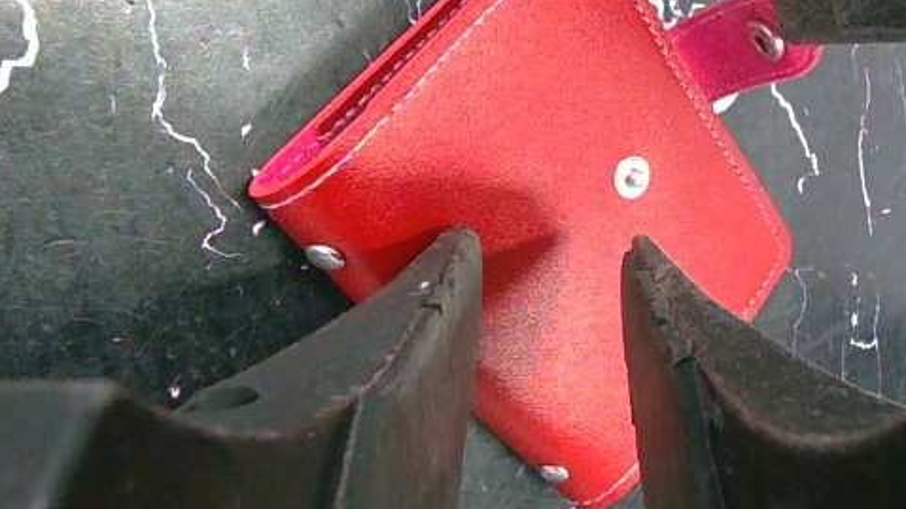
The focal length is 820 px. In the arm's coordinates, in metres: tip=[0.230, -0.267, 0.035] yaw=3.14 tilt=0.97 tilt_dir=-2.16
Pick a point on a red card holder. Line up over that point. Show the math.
Red card holder: pixel (524, 127)
Where the gripper would land: (522, 243)
Offset right in the image ~ -0.001 m
Offset up in the image ~ 0.022 m
Image right, in the arm's axes = (cos(yaw), sin(yaw)) = (cos(3.14), sin(3.14)) = (-1.000, 0.002)
Image up, in the arm's axes = (-sin(yaw), cos(yaw)) = (-0.002, -1.000)
Move = offset right * image right + offset up * image up = -0.001 * (-1.000, 0.002) + 0.022 * (-0.002, -1.000) = (0.001, -0.022) m
New position = tip + move = (0.230, -0.267) + (0.001, -0.022) = (0.231, -0.289) m
Length of the move = sqrt(0.001**2 + (-0.022)**2) = 0.022 m
Lined up before the move (within 0.02 m)? 0.022 >= 0.02, so no
